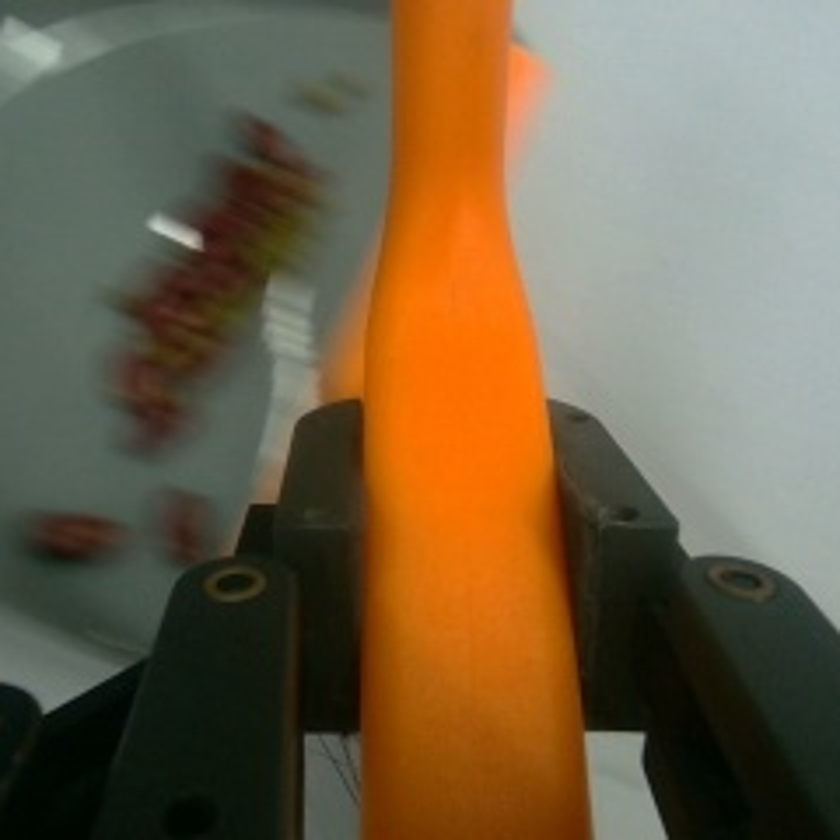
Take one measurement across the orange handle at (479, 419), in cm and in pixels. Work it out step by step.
True size: about 2.1 cm
Endpoints: (369, 423), (544, 418)
Apparent size = sqrt((544 - 369)^2 + (423 - 418)^2) = 175 px
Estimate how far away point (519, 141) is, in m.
0.196
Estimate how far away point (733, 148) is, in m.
0.195
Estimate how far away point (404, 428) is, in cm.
9.1
